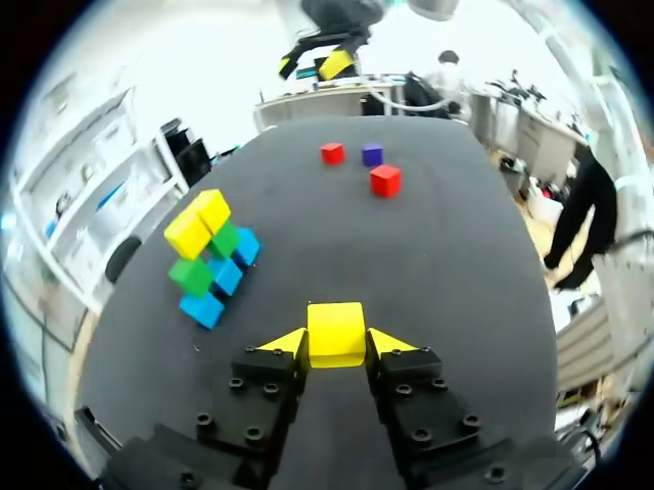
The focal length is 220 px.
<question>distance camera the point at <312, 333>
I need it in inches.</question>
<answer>4.2 in</answer>
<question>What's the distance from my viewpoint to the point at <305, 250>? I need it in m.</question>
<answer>0.234 m</answer>
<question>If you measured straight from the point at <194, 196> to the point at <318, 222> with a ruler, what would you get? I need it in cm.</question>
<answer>35.8 cm</answer>
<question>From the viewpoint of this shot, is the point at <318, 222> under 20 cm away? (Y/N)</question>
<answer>N</answer>
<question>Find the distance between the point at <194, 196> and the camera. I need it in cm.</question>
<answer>41.5 cm</answer>
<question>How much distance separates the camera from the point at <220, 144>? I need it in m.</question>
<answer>2.032 m</answer>
